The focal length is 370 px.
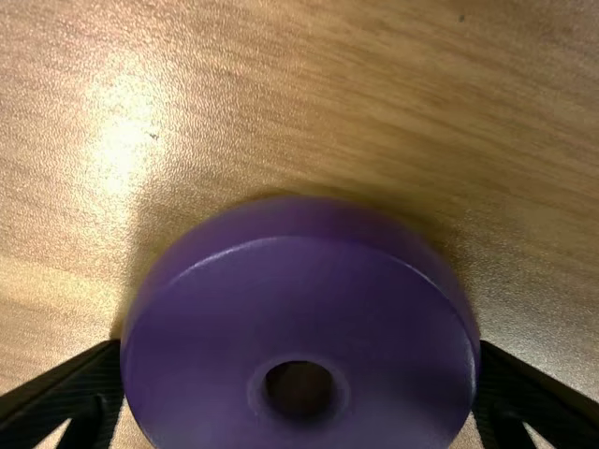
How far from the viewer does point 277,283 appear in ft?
0.21

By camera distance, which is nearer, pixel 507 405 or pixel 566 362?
pixel 507 405

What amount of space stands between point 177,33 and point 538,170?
7.8 centimetres

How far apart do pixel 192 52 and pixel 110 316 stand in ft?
0.22

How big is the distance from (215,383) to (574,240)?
0.281 ft

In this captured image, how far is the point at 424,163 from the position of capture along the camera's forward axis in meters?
0.08

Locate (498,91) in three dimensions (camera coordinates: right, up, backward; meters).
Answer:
(0.040, 0.027, -0.071)

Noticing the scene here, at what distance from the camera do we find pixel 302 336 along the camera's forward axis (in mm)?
69

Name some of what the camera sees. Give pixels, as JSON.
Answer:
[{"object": "purple ring", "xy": [299, 317]}]

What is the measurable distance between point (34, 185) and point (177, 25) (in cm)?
4.7

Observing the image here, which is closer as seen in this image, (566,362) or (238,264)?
(238,264)

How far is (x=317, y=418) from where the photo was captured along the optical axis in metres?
0.08

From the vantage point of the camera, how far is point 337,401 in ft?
0.25

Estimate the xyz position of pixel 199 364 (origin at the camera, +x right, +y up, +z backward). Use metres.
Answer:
(-0.018, -0.027, -0.071)

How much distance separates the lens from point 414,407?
0.07m

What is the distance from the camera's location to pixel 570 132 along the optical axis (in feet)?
0.24

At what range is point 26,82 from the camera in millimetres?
71
